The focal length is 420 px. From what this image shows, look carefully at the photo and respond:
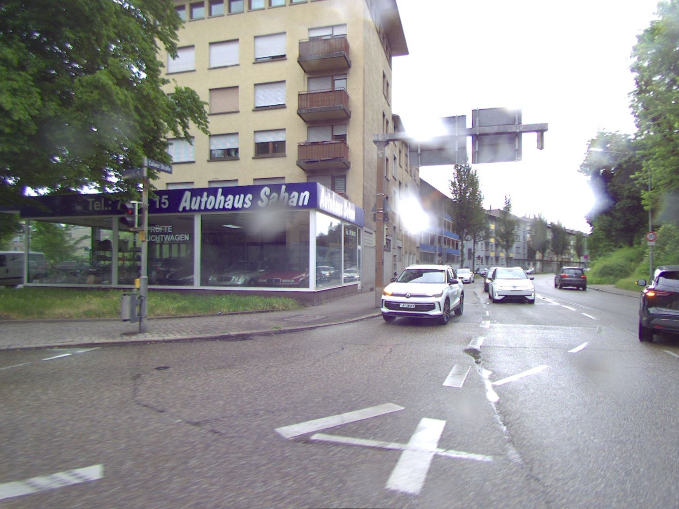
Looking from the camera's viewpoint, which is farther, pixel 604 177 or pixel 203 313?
pixel 604 177

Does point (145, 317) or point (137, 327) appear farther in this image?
point (145, 317)

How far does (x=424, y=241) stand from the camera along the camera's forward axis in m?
55.6

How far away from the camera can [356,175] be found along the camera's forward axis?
76.6ft

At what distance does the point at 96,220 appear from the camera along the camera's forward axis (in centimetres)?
2320

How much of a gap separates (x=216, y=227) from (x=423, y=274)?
56.6 ft

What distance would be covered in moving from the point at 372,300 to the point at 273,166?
39.8 feet

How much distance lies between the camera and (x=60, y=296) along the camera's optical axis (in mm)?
11610

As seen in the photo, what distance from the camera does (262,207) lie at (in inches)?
659

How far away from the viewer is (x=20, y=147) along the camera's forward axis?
10798mm

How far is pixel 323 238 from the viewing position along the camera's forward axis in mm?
23822

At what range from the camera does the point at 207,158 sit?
26.0m

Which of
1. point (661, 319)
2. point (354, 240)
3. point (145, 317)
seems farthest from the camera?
point (354, 240)

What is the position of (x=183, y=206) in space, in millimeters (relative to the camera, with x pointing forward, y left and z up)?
(17033, 6263, 1850)

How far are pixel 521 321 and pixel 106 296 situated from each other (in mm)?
11114

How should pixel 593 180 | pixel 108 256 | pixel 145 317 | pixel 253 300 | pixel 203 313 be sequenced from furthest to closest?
pixel 593 180 → pixel 108 256 → pixel 253 300 → pixel 203 313 → pixel 145 317

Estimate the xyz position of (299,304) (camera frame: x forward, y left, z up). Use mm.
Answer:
(14395, 1375, -1656)

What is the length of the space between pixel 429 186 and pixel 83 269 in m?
46.5

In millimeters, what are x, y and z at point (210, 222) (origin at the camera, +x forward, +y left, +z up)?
(23719, 7229, 1725)

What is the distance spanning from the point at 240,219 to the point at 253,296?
899cm

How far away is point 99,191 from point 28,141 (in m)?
8.26

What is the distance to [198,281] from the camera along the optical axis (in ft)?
55.3
